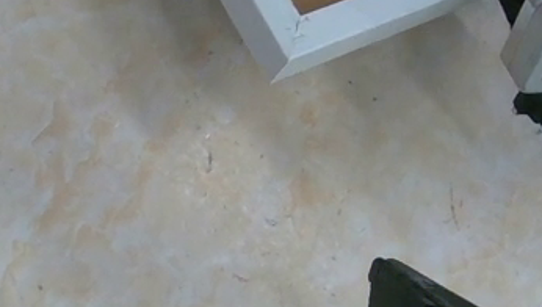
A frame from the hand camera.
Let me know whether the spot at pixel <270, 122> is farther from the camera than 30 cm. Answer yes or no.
yes

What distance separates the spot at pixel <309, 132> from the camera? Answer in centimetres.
43.0 cm

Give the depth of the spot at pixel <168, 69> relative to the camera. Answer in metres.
0.397 m

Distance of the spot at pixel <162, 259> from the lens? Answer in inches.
14.8 in

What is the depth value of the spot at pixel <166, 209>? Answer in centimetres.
38.1 cm

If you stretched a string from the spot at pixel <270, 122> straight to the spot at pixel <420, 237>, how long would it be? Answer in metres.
0.125 m

